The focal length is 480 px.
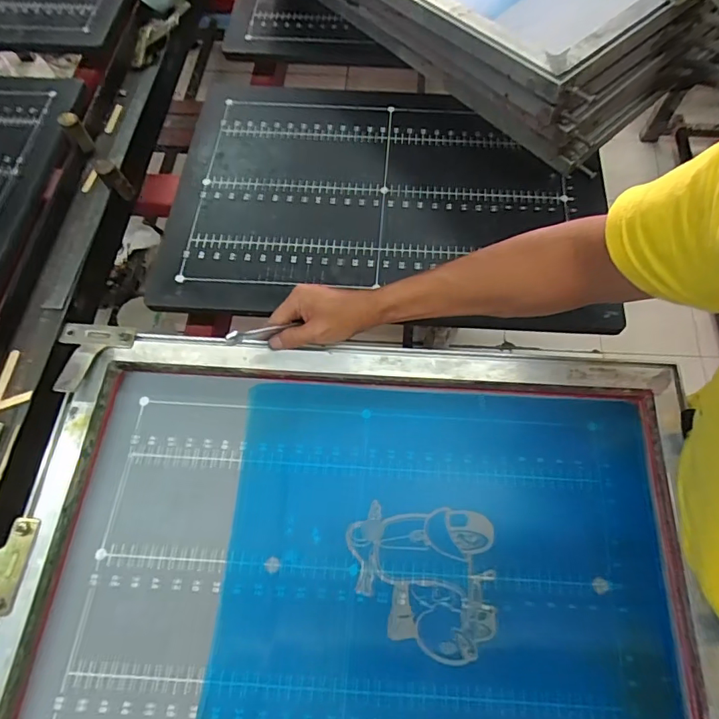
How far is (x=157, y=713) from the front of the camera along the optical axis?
0.442 m

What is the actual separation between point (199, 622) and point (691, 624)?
1.515 feet

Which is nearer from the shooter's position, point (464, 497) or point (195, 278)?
point (464, 497)

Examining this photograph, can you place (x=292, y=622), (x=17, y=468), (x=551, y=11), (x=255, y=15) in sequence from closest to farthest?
(x=292, y=622) < (x=17, y=468) < (x=551, y=11) < (x=255, y=15)

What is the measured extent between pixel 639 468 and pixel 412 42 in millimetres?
660

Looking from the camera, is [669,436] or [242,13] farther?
[242,13]

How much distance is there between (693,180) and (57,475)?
613 millimetres

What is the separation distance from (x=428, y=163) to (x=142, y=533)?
0.606 metres

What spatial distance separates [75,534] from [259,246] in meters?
0.386

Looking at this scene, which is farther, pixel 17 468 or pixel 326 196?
pixel 326 196

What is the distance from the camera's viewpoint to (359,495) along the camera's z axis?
1.649ft

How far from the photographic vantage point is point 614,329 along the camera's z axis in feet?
1.841

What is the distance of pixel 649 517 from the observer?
1.532 ft

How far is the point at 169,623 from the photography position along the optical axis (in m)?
0.470

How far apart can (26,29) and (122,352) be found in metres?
0.699

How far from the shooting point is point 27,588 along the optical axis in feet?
1.538

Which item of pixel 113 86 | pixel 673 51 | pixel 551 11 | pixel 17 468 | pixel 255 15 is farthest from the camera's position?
pixel 255 15

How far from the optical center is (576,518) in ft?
1.564

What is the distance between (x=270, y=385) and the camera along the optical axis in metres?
0.562

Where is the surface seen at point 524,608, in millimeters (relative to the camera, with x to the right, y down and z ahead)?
(160, 239, 449)

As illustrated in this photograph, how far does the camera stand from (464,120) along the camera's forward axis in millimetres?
718

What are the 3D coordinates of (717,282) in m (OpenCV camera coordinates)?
(0.234, -0.051, 0.292)

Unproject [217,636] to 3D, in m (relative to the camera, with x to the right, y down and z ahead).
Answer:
(-0.131, 0.259, 0.460)
